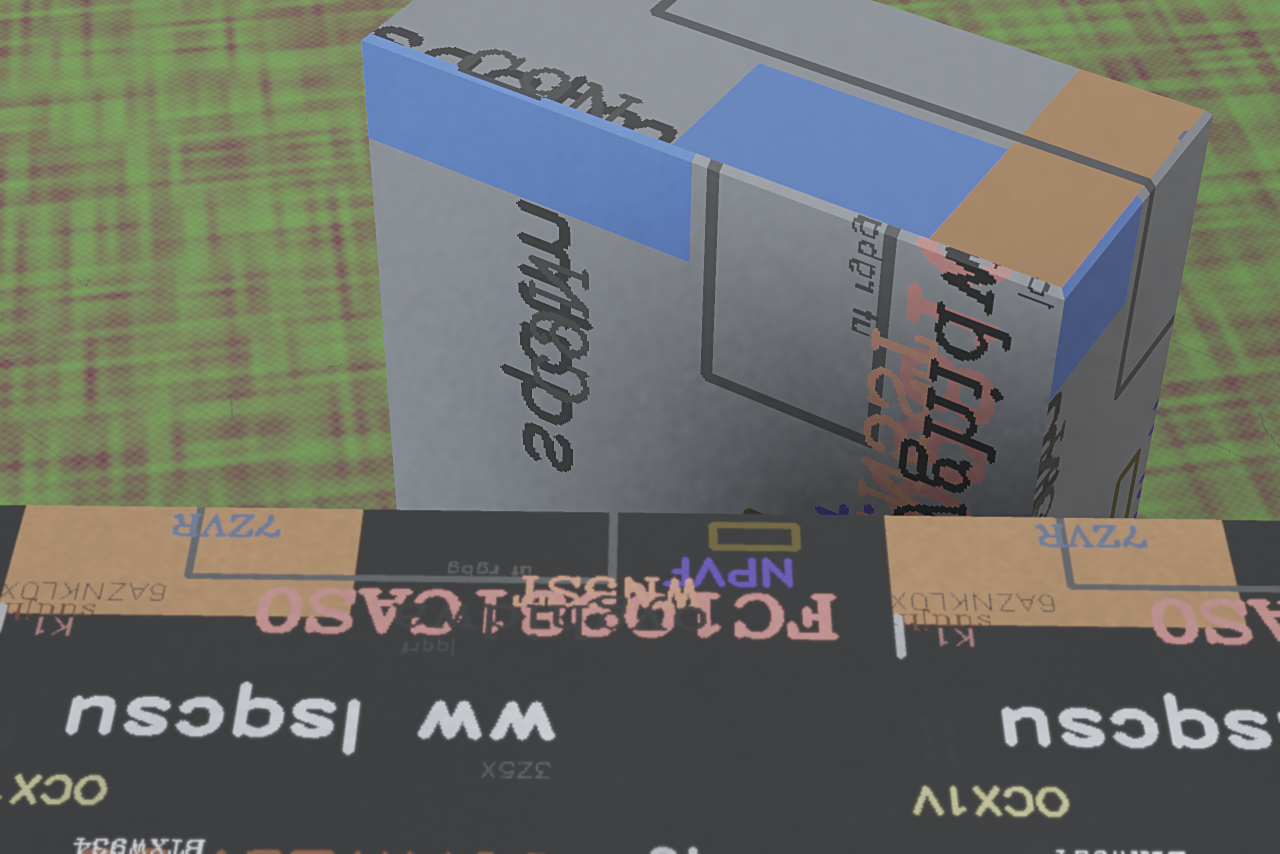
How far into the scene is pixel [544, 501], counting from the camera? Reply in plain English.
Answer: I'd say 33.8 cm.
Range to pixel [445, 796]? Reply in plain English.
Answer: It's roughly 17.5 cm from the lens.
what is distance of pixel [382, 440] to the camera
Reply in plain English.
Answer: About 51.8 cm from the camera.
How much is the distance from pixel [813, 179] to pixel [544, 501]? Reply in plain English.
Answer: Around 7.3 cm.
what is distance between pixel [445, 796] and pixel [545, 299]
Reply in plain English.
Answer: That's roughly 14.6 cm.
